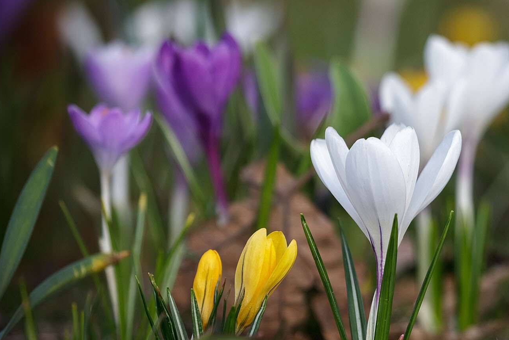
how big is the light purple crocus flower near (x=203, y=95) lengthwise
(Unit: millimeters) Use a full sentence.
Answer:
Tip to tip, the light purple crocus flower near (x=203, y=95) measures about 86 millimetres.
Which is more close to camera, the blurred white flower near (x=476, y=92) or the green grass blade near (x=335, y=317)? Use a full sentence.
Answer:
Comparing the blurred white flower near (x=476, y=92) with the green grass blade near (x=335, y=317), the nearer to the camera is the green grass blade.
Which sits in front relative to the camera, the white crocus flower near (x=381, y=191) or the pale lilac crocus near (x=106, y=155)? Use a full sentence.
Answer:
Of the white crocus flower near (x=381, y=191) and the pale lilac crocus near (x=106, y=155), the one in front from the camera's view is the white crocus flower.
